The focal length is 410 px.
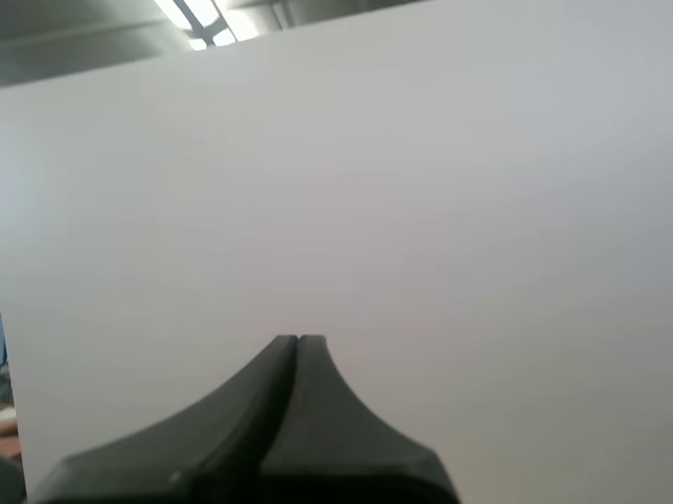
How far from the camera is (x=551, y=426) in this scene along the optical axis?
1.449 feet

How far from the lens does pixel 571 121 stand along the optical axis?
1.461ft

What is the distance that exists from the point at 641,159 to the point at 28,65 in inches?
85.27

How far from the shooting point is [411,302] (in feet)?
1.52

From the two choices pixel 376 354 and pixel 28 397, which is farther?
pixel 28 397

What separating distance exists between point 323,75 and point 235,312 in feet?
0.99

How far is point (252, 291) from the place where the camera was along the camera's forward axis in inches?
19.19

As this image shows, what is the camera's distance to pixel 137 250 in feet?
1.66

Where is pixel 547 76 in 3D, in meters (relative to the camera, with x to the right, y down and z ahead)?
(0.226, -0.195, 0.450)

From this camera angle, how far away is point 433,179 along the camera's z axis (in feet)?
1.52

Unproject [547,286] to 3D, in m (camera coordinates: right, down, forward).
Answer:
(0.222, 0.039, 0.445)

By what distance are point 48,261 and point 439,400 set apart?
51.7cm

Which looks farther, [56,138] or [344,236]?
[56,138]

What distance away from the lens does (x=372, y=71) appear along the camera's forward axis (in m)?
0.48

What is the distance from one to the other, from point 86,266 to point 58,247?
48mm

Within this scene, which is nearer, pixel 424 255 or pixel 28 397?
pixel 424 255

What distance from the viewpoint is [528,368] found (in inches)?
17.55

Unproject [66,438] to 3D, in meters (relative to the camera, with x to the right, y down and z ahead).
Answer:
(-0.352, 0.238, 0.513)

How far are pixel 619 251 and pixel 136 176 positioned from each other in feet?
1.87

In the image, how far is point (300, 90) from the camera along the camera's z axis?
19.23 inches

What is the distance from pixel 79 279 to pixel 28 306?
83mm
